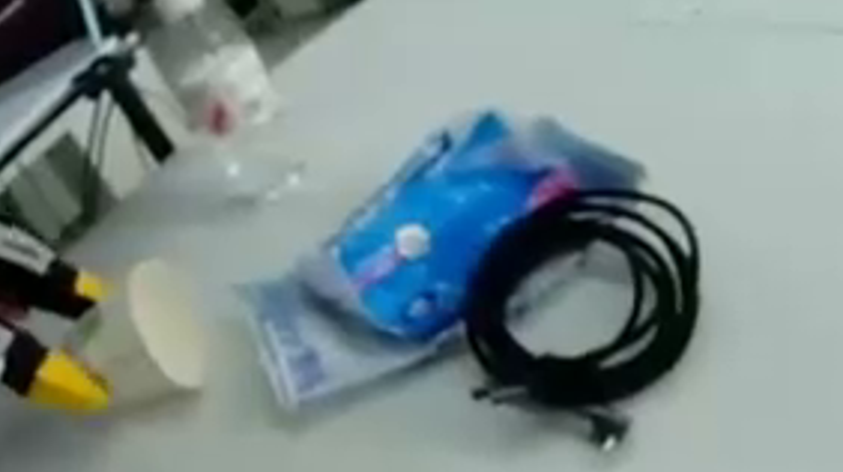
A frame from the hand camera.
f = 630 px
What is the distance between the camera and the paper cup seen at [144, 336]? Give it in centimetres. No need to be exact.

31 cm.

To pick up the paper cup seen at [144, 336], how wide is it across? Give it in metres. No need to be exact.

0.07 m.

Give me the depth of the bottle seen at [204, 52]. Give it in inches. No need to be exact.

16 in.

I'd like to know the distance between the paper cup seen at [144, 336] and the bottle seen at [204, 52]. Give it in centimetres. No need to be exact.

21 cm.

